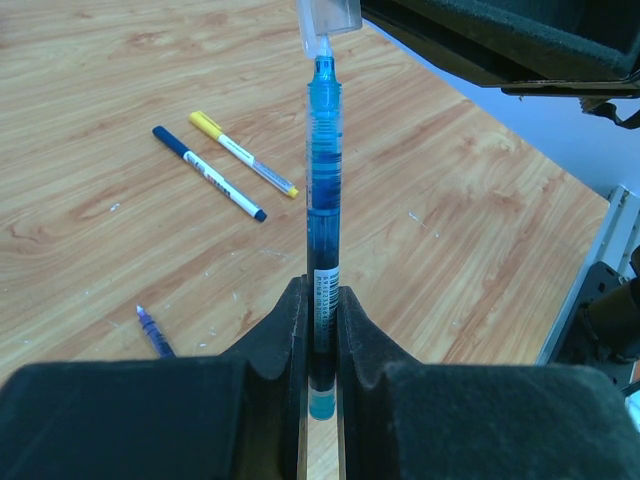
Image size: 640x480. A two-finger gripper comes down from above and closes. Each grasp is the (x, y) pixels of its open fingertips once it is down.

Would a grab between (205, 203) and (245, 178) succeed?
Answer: Yes

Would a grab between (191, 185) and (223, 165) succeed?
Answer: Yes

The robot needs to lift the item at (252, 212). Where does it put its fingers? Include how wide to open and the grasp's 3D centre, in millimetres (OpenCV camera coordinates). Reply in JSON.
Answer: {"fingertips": [[195, 183], [220, 168]], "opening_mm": 31, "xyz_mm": [-112, -64, 369]}

